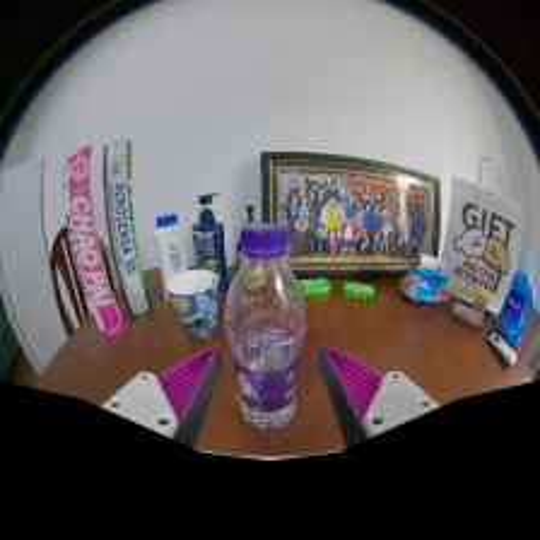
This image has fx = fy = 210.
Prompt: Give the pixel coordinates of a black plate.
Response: Not found.

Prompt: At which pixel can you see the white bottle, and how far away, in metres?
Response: x=172, y=244, 0.430 m

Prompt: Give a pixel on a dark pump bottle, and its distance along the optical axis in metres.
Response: x=210, y=235, 0.454 m

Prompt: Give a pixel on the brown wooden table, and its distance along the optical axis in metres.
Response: x=386, y=333, 0.357 m

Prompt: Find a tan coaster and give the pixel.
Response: Not visible.

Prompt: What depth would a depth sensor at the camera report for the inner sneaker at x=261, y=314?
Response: Not in view.

